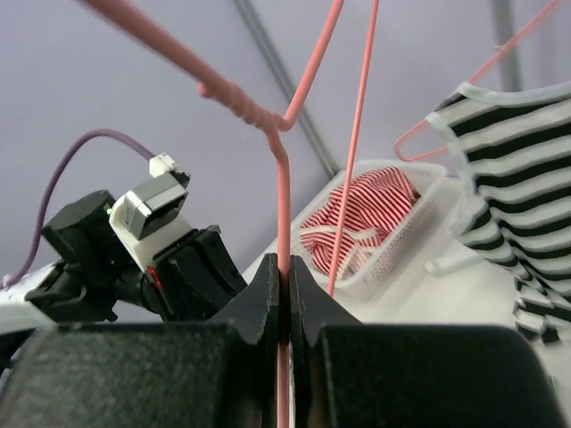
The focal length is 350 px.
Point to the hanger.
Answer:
[282, 196]

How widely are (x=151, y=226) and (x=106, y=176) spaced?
1.925ft

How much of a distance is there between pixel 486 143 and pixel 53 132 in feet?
2.494

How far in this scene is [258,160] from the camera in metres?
0.989

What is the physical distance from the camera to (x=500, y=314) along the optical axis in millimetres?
535

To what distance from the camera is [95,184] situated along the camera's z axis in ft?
2.460

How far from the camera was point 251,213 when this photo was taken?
1.003m

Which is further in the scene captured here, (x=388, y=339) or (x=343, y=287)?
(x=343, y=287)

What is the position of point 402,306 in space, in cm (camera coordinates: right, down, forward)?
(20.7, 16.1, 63.2)

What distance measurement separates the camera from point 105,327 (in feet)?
0.112

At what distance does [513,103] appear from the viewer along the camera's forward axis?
0.347 metres

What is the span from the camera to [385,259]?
2.148 feet

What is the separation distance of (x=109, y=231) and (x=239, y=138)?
0.674m

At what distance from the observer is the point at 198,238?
29.0cm

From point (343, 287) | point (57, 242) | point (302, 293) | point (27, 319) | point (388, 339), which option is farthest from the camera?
point (343, 287)

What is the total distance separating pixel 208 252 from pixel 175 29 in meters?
0.716

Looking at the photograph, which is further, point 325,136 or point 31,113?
point 325,136

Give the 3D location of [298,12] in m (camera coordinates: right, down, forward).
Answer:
(0.021, -0.469, 0.792)
